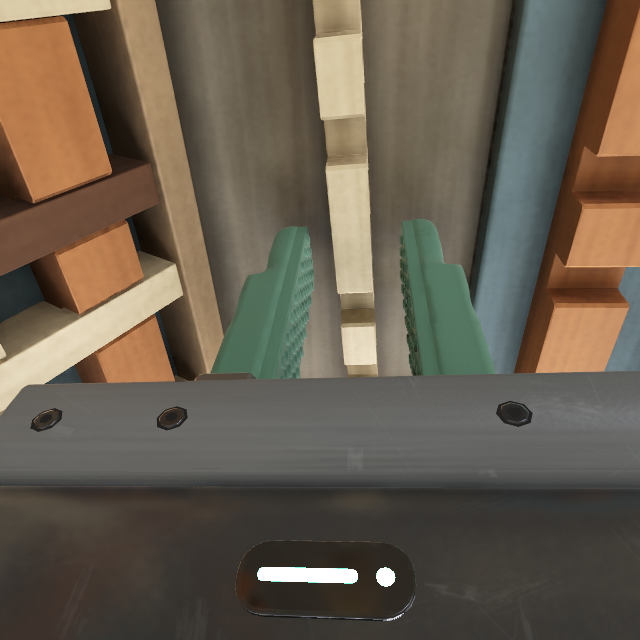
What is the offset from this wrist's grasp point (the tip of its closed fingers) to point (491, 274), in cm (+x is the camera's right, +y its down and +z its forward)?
(4.6, 0.8, 0.3)

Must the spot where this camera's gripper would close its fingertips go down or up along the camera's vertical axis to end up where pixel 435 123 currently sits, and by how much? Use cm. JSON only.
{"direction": "up", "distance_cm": 3.6}

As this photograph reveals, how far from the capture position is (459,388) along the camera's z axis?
74 mm

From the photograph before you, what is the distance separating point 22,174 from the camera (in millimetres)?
110

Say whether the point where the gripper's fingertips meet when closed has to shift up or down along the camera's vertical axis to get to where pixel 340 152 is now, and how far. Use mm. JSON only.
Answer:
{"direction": "up", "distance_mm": 27}

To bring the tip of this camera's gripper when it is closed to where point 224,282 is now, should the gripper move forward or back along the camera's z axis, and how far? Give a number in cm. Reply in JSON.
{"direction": "forward", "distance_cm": 2.5}

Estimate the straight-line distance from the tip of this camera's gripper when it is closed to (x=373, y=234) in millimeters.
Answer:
13

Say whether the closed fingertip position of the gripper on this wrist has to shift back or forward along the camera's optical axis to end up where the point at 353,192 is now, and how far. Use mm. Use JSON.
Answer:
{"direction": "back", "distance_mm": 19}

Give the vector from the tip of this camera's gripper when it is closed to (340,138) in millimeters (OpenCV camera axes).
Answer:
(-6, -30, -18)

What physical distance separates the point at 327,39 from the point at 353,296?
82 millimetres

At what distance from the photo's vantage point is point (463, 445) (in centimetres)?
6.6

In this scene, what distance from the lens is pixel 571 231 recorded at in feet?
0.45

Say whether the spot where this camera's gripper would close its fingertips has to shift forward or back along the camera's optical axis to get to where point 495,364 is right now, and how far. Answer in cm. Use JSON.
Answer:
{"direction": "forward", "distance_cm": 2.6}

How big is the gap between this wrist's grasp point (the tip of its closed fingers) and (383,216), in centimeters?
1.6

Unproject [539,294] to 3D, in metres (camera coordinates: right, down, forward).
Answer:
(0.072, -0.008, 0.162)

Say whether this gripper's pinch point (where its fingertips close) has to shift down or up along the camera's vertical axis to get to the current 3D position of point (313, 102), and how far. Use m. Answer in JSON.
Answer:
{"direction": "up", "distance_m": 0.042}

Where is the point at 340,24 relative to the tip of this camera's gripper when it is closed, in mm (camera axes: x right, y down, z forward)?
(-6, -53, -35)

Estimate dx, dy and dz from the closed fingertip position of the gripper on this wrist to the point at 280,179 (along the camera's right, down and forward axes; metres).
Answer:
(-0.025, -0.023, -0.001)

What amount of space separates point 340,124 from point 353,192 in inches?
0.77
